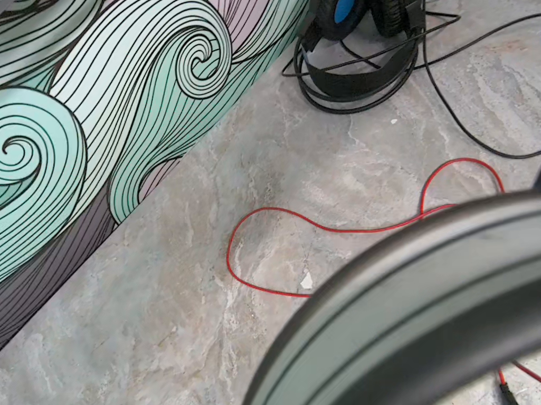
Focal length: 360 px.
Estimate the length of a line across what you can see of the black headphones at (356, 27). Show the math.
Real size ≈ 17.5 cm
Edges: (307, 13), (418, 46)
Size in the image = √((418 - 307)² + (46 - 13)²) = 116 px
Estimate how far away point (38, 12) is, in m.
0.41
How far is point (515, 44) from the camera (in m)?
0.48
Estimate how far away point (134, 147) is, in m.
0.58
